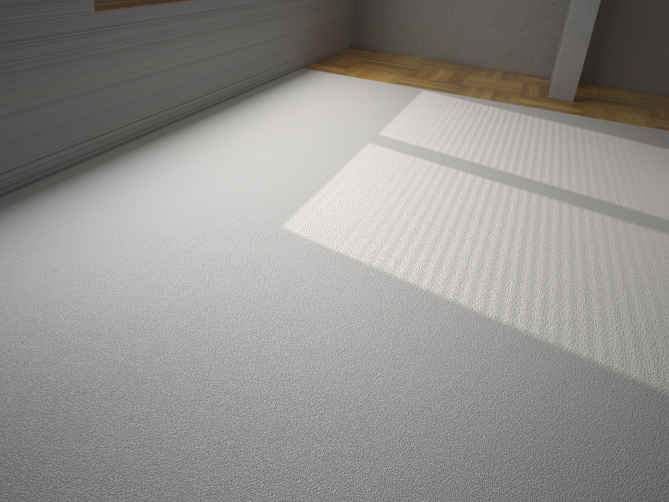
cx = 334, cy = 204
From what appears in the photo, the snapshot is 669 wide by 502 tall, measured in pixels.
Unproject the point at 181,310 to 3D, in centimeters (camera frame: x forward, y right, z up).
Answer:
(176, -47, -32)

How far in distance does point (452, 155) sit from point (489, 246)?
1066 millimetres

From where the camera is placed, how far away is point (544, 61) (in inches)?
221

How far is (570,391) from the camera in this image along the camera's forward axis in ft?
5.21

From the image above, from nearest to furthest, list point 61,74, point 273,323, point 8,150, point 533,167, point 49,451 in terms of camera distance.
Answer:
point 49,451, point 273,323, point 8,150, point 61,74, point 533,167

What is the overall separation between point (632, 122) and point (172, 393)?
13.4 feet

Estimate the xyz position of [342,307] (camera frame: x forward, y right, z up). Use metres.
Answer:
(1.85, 0.02, -0.33)

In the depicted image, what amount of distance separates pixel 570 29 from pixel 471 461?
4.10 m

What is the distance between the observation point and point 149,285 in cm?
186

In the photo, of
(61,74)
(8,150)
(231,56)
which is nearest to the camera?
(8,150)

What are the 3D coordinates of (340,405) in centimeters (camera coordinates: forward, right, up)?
(146, 2, -51)

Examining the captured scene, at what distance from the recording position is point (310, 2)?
4.85 metres

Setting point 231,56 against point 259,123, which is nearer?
point 259,123

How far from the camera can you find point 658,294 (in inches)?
82.8

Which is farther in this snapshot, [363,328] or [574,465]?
[363,328]

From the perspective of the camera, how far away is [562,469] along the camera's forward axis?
1.34m

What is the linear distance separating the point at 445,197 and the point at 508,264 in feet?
1.98

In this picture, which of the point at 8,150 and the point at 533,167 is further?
the point at 533,167

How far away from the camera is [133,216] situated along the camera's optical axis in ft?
7.47

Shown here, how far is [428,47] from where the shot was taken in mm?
5939

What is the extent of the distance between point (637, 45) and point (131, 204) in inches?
192

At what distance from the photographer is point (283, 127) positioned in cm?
347

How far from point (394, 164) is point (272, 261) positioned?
3.98 ft
